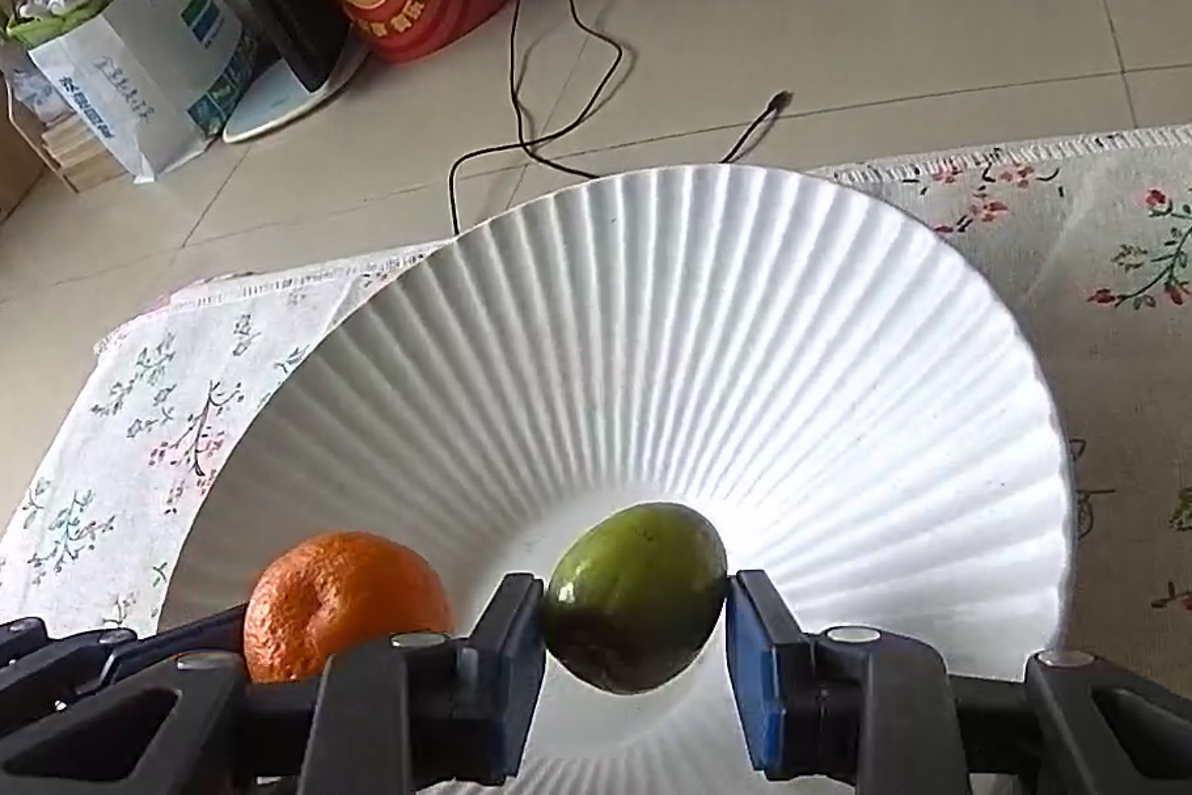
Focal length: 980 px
Would the small orange at 330,593 have to move leftward in the image to sit directly above or below the green fruit at 637,593? no
Would a coin placed midway between the small orange at 330,593 and the green fruit at 637,593 be on the right of the green fruit at 637,593 in the photo? no
